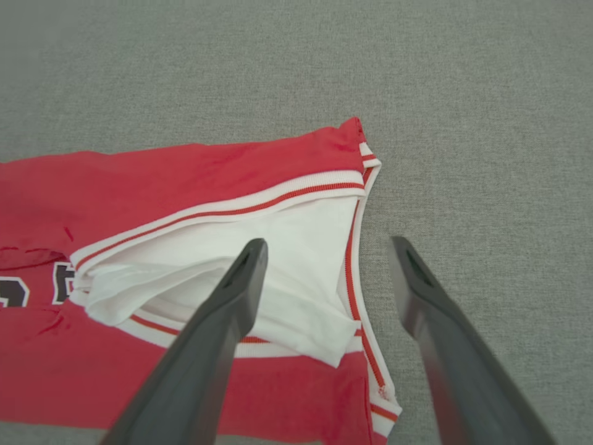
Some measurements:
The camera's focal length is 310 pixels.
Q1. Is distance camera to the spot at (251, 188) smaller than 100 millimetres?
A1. nope

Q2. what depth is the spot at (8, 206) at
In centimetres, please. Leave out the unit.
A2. 20.4

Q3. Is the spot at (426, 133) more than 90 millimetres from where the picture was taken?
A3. yep

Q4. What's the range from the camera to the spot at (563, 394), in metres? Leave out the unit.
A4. 0.147

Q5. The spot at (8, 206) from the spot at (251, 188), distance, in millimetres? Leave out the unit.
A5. 163

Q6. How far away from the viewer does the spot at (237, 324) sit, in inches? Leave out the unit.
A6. 3.2

